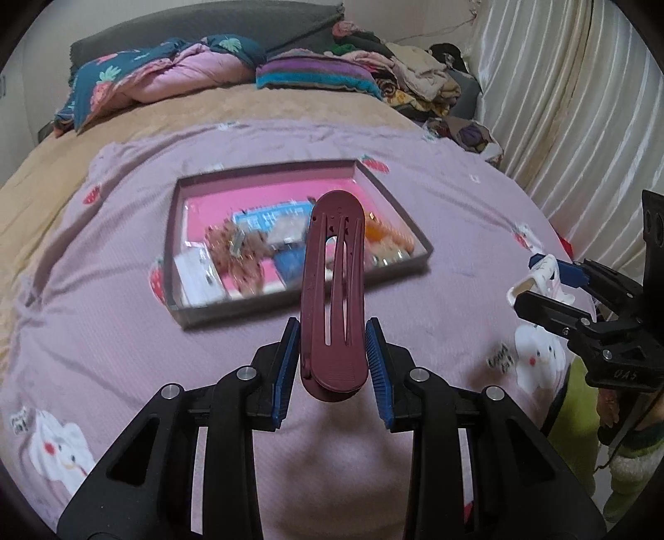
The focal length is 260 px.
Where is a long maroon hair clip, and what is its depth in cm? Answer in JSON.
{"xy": [334, 286], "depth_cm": 12.5}
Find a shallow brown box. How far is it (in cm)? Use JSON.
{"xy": [176, 249], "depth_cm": 26.9}
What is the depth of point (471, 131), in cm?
132.2
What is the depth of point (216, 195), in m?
0.355
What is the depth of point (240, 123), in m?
0.531
